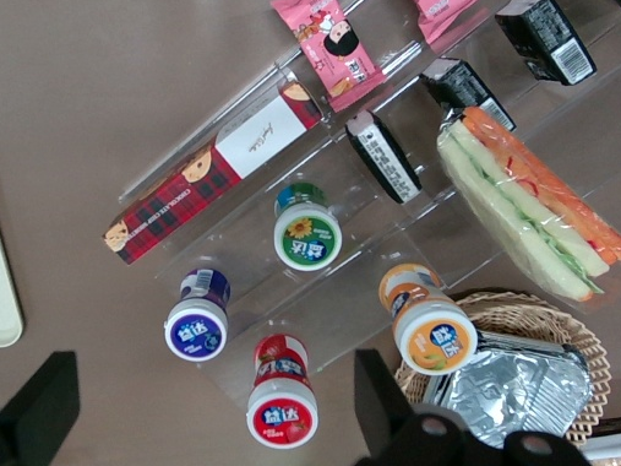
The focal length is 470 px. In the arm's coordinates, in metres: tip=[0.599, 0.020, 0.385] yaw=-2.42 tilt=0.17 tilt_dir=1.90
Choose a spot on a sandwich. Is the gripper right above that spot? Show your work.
Sandwich: pixel (551, 233)
Going straight down, the gripper lands at: (261, 161)
Error right in the picture ≈ 0.196 m
Error up in the picture ≈ -0.024 m
Picture right, in the arm's axes = (cos(yaw), sin(yaw)) = (cos(-2.42), sin(-2.42)) = (-0.751, -0.661)
Picture up, in the arm's axes = (-sin(yaw), cos(yaw)) = (0.661, -0.751)
Move = error right × picture right + error up × picture up = 0.196 × (-0.751, -0.661) + (-0.024) × (0.661, -0.751) = (-0.163, -0.112) m
Goal = tip + move = (0.599, 0.020) + (-0.163, -0.112) = (0.436, -0.092) m
Distance to move = √((-0.163)² + (-0.112)²) = 0.198 m
Lined up (within 0.02 m)? 0.198 ≥ 0.02, so no
